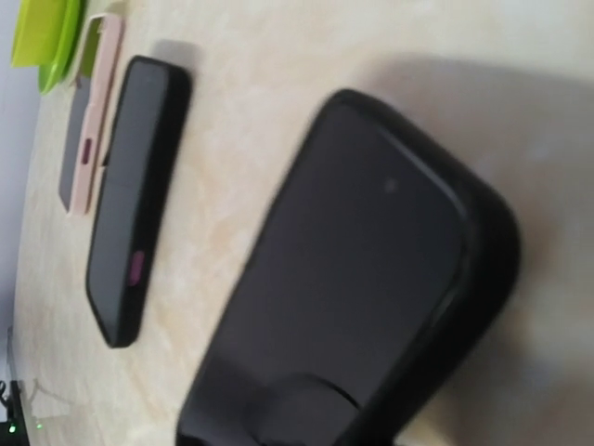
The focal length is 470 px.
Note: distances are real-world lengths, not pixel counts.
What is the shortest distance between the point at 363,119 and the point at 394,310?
4.3cm

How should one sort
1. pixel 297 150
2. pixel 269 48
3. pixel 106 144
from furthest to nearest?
pixel 106 144 → pixel 269 48 → pixel 297 150

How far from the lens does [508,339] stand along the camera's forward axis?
90mm

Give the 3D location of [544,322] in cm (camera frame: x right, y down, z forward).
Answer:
(4.9, 1.9, 8.5)

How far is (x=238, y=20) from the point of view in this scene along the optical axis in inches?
7.15

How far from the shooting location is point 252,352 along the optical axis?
0.132m

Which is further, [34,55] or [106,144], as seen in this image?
[34,55]

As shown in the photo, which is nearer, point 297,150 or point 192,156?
point 297,150

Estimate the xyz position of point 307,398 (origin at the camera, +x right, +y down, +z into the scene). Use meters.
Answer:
(0.004, 0.042, 0.111)

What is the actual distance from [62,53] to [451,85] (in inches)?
16.74

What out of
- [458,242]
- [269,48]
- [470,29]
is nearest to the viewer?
[458,242]

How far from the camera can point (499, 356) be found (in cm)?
9.1

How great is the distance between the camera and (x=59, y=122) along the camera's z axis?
0.457 meters

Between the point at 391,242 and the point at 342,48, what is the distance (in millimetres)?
68

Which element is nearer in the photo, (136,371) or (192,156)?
(192,156)

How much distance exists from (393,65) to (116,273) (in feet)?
0.581

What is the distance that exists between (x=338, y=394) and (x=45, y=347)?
0.458 metres

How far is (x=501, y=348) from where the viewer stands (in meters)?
0.091

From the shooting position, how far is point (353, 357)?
100 millimetres

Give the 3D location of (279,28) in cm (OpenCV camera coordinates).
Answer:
(-0.4, -6.8, 15.9)

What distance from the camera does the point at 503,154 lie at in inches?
3.70

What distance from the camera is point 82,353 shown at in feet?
1.101

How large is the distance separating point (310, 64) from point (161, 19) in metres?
0.144
